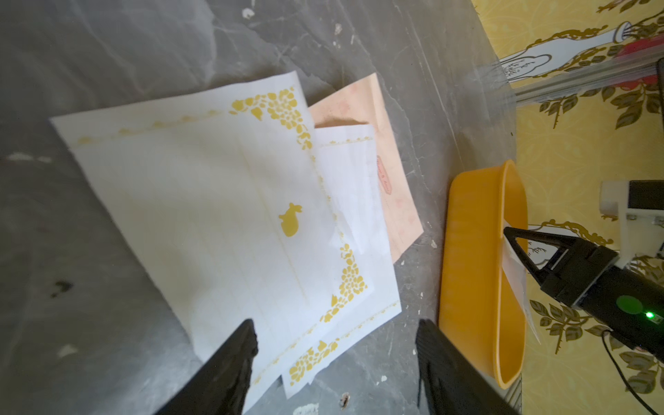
tool-frame planar fingertip move to the stationery paper near (199, 166):
left: 64 mm / up: 52 mm
the stationery paper near (199, 166) observed depth:
110 mm
